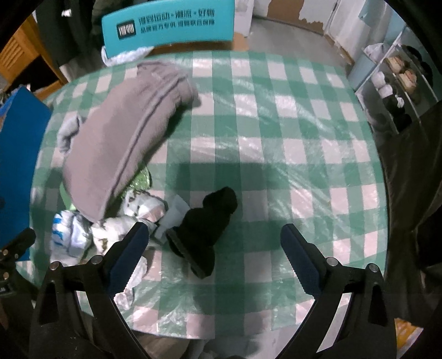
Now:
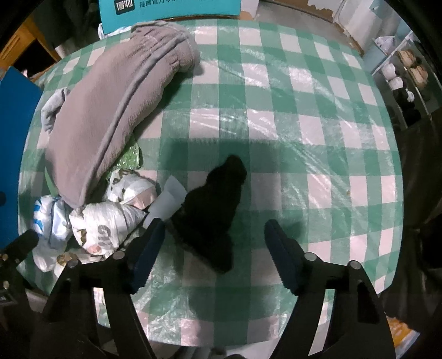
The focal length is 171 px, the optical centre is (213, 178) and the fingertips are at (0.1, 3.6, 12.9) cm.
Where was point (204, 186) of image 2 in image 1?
[203, 203]
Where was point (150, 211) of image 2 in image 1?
[160, 224]
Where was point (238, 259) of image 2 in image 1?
[233, 261]
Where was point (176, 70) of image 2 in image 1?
[178, 105]
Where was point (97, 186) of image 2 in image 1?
[113, 203]
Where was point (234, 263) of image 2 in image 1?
[230, 264]
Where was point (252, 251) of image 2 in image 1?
[244, 255]
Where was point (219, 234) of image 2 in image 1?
[216, 241]
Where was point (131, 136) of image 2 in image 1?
[142, 162]
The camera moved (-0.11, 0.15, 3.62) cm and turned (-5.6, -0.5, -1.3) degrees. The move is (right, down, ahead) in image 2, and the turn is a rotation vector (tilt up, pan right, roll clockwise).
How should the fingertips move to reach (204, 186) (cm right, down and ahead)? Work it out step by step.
Same point in image 1: (203, 203)
Lens distortion: small
Without the rotation = (203, 203) rotated by (5.6, 0.5, 1.3) degrees = (204, 186)
Shift in x = 204 - 204 = 0 px, too small to triangulate
Depth ~ 14.6 cm
Right of the camera = (x - centre x) * depth / focal length = (204 - 213) * 14.6 / 171 = -0.8 cm
Down from the camera = (y - centre y) * depth / focal length = (186 - 178) * 14.6 / 171 = 0.7 cm
Offset = (right, down, depth) - fingertips = (-0.8, 0.7, 14.6) - (0.1, 3.6, 12.9) = (-0.9, -2.9, 1.7) cm
Would the fingertips close on that exact spot? no
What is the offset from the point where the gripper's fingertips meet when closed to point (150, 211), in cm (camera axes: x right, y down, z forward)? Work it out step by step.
Same point in image 1: (160, 224)
Lens distortion: small
Without the rotation = (160, 224) rotated by (5.6, 0.5, 1.3) degrees = (162, 205)
Shift in x = 162 - 150 = 12 px
Pixels from centre = 162 - 213 = -51 px
Depth = (focal length * move right - pixels from centre * move ahead) / shift = (171 * (-0.11) - (-51) * 3.62) / 12 = (-18.81 - (-184.62)) / 12 = 165.81 / 12 = 13.8 cm
Right of the camera ~ -5.5 cm
Down from the camera ~ 2.9 cm
Offset = (right, down, depth) - fingertips = (-5.5, 2.9, 13.8) - (0.1, 3.6, 12.9) = (-5.6, -0.7, 0.9) cm
Would the fingertips close on that exact spot? no
